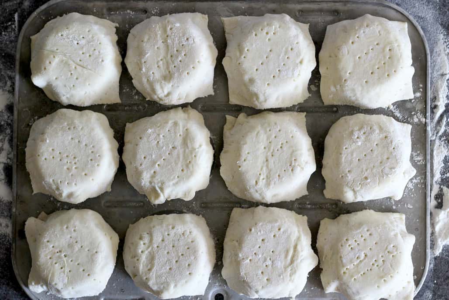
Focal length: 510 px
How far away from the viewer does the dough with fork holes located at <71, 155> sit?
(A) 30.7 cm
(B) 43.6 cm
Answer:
(B)
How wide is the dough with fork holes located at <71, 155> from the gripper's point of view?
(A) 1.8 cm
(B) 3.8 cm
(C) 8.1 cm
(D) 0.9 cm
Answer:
(C)
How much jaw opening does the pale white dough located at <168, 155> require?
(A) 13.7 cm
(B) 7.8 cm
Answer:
(B)
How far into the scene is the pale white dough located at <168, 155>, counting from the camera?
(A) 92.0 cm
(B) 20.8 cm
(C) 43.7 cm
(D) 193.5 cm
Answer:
(C)
